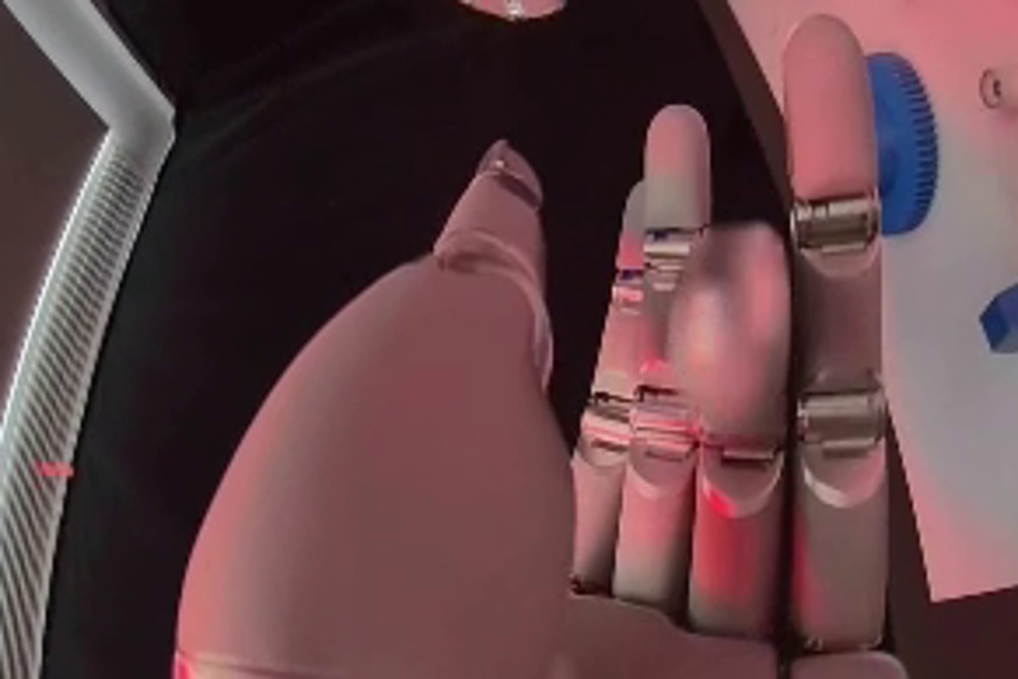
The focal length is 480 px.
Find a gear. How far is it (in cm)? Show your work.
Pixel: (900, 145)
Endpoints: (897, 55), (914, 229)
Size in pixels = sqrt((914 - 897)^2 + (229 - 55)^2) = 175 px
Physical size: about 5.7 cm
Depth = focal length * physical size / size in pixels = 480 * 5.7 / 175 = 15.6 cm
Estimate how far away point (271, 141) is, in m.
1.145
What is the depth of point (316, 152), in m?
1.047
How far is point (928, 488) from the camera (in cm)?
16.7
